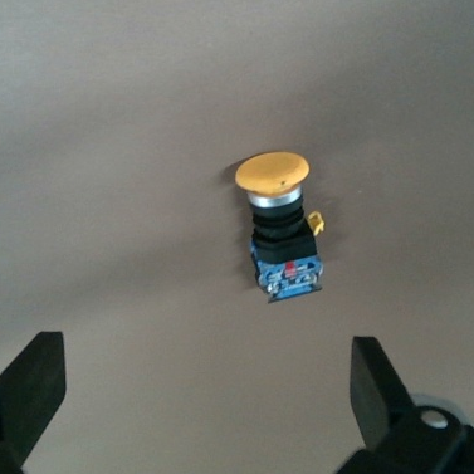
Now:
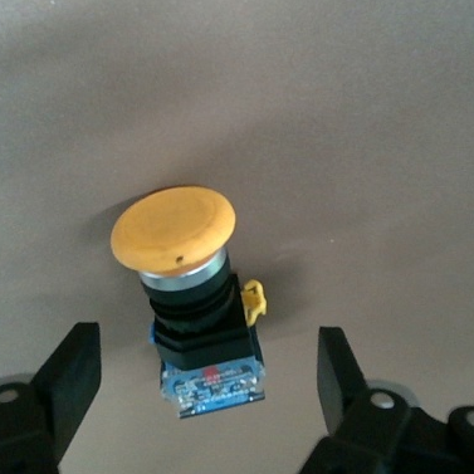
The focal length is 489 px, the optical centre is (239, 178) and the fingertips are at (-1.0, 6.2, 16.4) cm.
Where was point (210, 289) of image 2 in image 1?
[293, 209]
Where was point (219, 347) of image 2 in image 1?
[296, 247]
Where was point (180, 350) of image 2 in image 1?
[272, 249]
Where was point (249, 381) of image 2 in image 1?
[312, 275]
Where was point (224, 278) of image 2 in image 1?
[300, 204]
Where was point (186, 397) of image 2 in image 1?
[274, 286]
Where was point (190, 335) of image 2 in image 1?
[279, 239]
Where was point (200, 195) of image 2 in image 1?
[286, 155]
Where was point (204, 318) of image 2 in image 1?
[288, 228]
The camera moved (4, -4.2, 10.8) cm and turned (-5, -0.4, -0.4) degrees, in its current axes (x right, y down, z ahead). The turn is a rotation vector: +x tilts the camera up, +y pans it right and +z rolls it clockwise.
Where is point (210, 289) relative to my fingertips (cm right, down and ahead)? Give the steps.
In image 1: (293, 209)
Lens distortion: small
Without the rotation = (293, 209) rotated by (5, 0.4, 0.4) degrees = (296, 167)
Shift in y = 167 - 289 = -122 px
Pixels from centre = 167 - 178 = -11 px
Depth = (focal length · move down - pixels from centre · move ahead) / shift = (489 · (-4.2) - (-11) · 10.8) / (-122) = (-2053.8 - (-118.8)) / (-122) = -1935 / (-122) = 15.9 cm
Right of the camera = (x - centre x) · depth / focal length = (210 - 239) · 15.9 / 489 = -0.9 cm
Down from the camera = (y - centre y) · depth / focal length = (289 - 178) · 15.9 / 489 = 3.6 cm
From the fingertips = (right, down, depth) - fingertips = (-0.9, 3.6, 15.9) - (-1.0, 6.2, 16.4) = (0.1, -2.6, -0.5) cm
If I closed now, would that point be between the fingertips? no
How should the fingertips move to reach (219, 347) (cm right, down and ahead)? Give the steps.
In image 1: (296, 247)
Lens distortion: small
Without the rotation = (296, 247) rotated by (5, 0.4, 0.4) degrees = (299, 204)
Shift in y = 204 - 347 = -143 px
Pixels from centre = 204 - 178 = 26 px
Depth = (focal length · move down - pixels from centre · move ahead) / shift = (489 · (-4.2) - 26 · 10.8) / (-143) = (-2053.8 - 280.8) / (-143) = -2334.6 / (-143) = 16.3 cm
Right of the camera = (x - centre x) · depth / focal length = (219 - 239) · 16.3 / 489 = -0.7 cm
Down from the camera = (y - centre y) · depth / focal length = (347 - 178) · 16.3 / 489 = 5.6 cm
From the fingertips = (right, down, depth) - fingertips = (-0.7, 5.6, 16.3) - (-1.0, 6.2, 16.4) = (0.3, -0.6, -0.1) cm
If I closed now, would that point be between the fingertips? yes
